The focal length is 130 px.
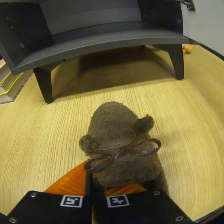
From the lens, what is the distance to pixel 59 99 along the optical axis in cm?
24.9

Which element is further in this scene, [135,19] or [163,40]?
[135,19]

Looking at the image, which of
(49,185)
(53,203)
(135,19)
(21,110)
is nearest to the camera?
(53,203)

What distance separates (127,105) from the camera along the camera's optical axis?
21.5cm

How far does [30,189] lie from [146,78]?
1.014 feet

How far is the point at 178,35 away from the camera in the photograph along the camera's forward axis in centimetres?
16.9

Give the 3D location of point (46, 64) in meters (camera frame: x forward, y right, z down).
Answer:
(0.206, -0.121, -0.102)

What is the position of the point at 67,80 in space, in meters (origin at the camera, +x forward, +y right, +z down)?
(0.300, -0.109, -0.092)

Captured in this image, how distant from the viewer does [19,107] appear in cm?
26.0

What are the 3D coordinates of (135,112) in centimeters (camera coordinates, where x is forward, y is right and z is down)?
(20.3, 3.8, 0.1)

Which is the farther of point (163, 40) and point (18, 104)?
point (18, 104)

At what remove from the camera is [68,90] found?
0.877 feet

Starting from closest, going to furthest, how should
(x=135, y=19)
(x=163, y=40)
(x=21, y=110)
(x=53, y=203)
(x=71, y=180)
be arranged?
(x=53, y=203), (x=71, y=180), (x=163, y=40), (x=21, y=110), (x=135, y=19)

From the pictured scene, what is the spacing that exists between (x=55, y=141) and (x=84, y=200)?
0.446 feet

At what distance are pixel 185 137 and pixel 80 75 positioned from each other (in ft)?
0.909

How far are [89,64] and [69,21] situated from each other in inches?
7.59

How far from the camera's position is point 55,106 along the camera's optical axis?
0.778 feet

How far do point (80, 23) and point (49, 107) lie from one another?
1.053 feet

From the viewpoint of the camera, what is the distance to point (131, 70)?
285mm

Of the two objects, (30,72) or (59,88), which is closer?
(59,88)

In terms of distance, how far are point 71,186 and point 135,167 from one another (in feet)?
0.182

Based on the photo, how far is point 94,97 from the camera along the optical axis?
0.239 m

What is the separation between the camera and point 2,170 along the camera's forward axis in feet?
0.476
